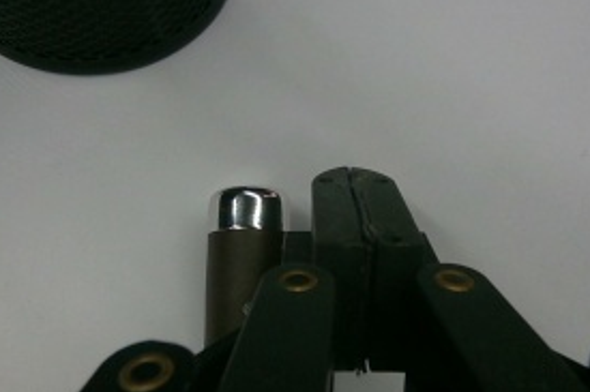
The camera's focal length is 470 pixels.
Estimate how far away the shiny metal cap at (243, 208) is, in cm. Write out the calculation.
True span ≈ 1.6 cm
Edge pixels: (211, 208), (284, 208)
Apparent span = 284 - 211 = 73 px
Depth = focal length * true span / apparent span = 470 * 1.6 / 73 = 10.3 cm
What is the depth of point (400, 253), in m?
0.07
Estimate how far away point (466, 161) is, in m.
0.14
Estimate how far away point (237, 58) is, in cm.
13.7
